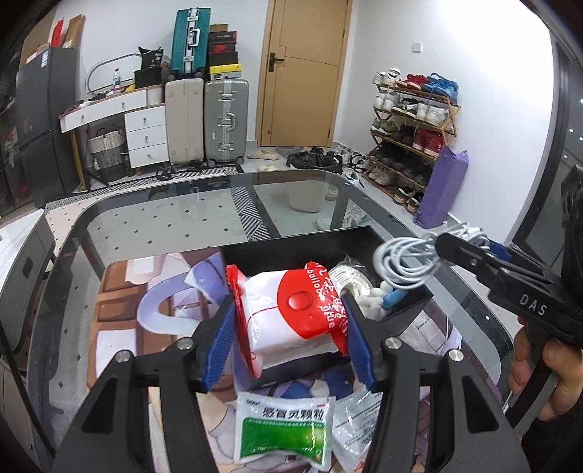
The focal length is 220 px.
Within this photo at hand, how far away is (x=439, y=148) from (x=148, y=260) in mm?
1593

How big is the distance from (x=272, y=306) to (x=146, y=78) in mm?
1924

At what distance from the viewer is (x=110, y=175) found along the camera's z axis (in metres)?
1.400

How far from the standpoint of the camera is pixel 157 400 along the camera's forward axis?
0.138 metres

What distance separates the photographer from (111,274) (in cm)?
23.8

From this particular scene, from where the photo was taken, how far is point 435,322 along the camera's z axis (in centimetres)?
23.9

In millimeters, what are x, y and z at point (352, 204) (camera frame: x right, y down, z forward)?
(159, -96, 553)

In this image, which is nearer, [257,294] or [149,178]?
[257,294]

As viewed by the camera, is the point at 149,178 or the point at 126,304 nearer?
the point at 126,304

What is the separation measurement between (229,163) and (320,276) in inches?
72.93

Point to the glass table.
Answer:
(145,226)

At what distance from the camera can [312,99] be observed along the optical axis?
2.097m

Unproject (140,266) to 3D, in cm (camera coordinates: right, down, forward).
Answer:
(-20.9, 3.4, 26.2)

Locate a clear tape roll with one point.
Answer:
(347,278)

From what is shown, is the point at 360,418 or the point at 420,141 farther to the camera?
the point at 420,141

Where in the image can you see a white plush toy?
[370, 303]

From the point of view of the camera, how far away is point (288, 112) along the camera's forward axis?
211.6cm

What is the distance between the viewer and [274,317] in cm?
10.0

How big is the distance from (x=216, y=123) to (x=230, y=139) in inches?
7.20

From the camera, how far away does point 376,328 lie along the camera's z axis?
0.083 meters

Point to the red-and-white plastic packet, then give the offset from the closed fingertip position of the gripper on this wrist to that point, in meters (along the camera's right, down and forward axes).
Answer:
[291, 312], offset (0.001, -0.002, -0.029)
